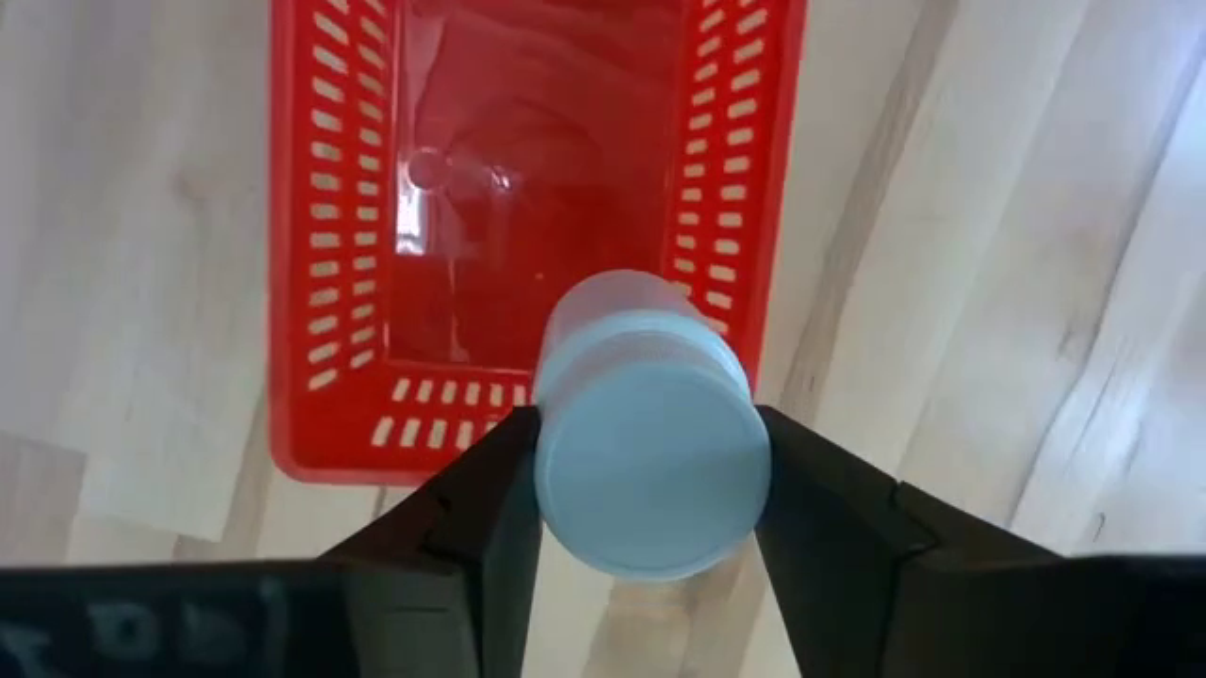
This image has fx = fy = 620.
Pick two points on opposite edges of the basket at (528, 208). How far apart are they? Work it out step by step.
True size ≈ 10.9 cm
Opposite edges: (272, 242), (773, 242)
Apparent size = 773 − 272 = 501 px
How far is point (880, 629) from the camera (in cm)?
6.4
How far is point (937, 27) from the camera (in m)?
0.198
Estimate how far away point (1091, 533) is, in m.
0.252
